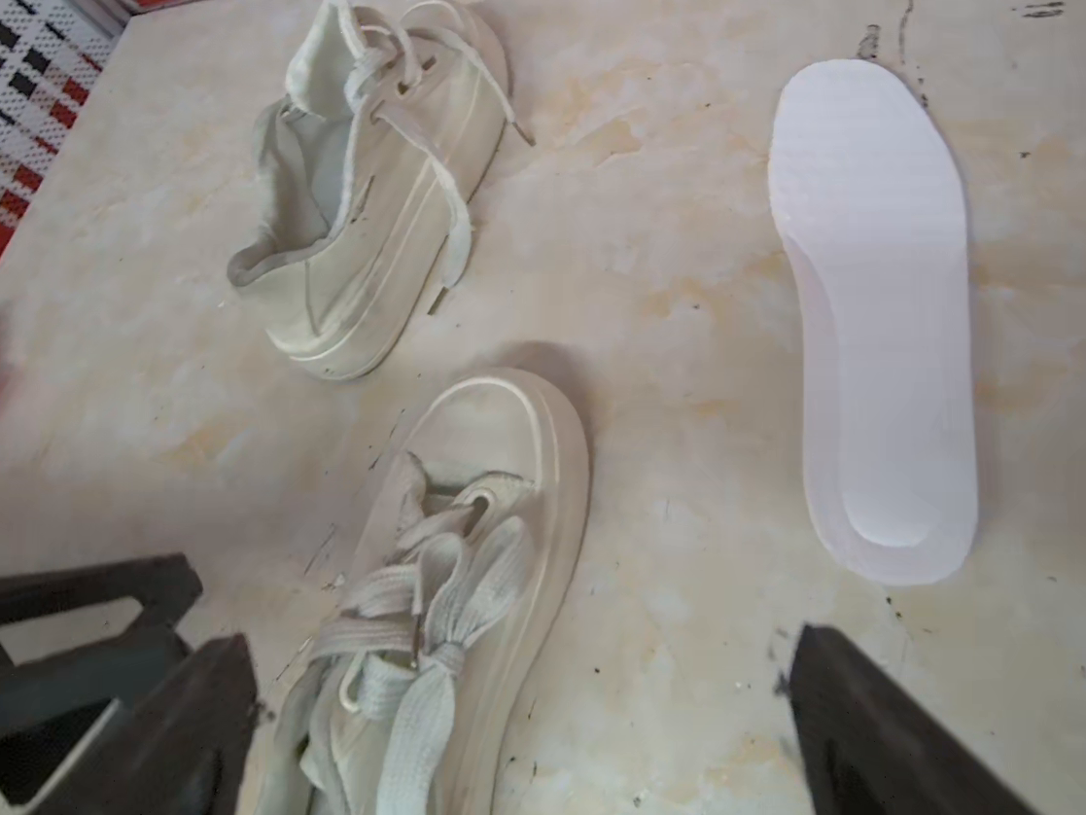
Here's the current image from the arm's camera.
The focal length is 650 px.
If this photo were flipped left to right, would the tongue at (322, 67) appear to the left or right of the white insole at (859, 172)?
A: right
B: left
A
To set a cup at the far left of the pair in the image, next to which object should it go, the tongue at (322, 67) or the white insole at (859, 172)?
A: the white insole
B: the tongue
B
